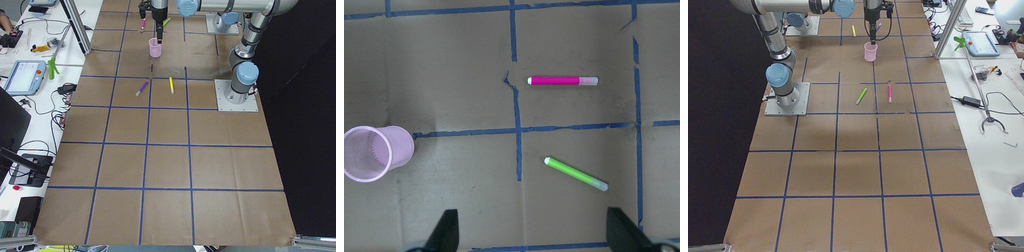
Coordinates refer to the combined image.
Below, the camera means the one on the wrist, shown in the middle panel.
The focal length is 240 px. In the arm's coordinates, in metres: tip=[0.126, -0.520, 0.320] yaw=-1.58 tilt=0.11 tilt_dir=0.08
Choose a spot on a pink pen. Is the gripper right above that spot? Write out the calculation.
Pink pen: at (562, 81)
Where the gripper would land: (521, 158)
Error right in the picture ≈ 0.082 m
Error up in the picture ≈ 0.149 m
Picture right, in the arm's axes = (cos(yaw), sin(yaw)) = (cos(-1.58), sin(-1.58)) = (-0.009, -1.000)
Picture up, in the arm's axes = (-sin(yaw), cos(yaw)) = (1.000, -0.009)
Move = error right × picture right + error up × picture up = 0.082 × (-0.009, -1.000) + 0.149 × (1.000, -0.009) = (0.148, -0.083) m
Target = tip + move = (0.126, -0.520) + (0.148, -0.083) = (0.274, -0.603) m
Length of the move = √(0.148² + (-0.083)²) = 0.170 m
Lined up (within 0.02 m)? 0.170 ≥ 0.02, so no
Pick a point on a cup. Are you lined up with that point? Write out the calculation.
Cup: at (376, 152)
Where the gripper would land: (521, 158)
Error right in the picture ≈ -0.279 m
Error up in the picture ≈ 0.017 m
Picture right, in the arm's axes = (cos(yaw), sin(yaw)) = (cos(-1.58), sin(-1.58)) = (-0.009, -1.000)
Picture up, in the arm's axes = (-sin(yaw), cos(yaw)) = (1.000, -0.009)
Move = error right × picture right + error up × picture up = -0.279 × (-0.009, -1.000) + 0.017 × (1.000, -0.009) = (0.020, 0.279) m
Target = tip + move = (0.126, -0.520) + (0.020, 0.279) = (0.146, -0.241) m
Length of the move = √(0.020² + 0.279²) = 0.280 m
Lined up (within 0.02 m)? 0.280 ≥ 0.02, so no
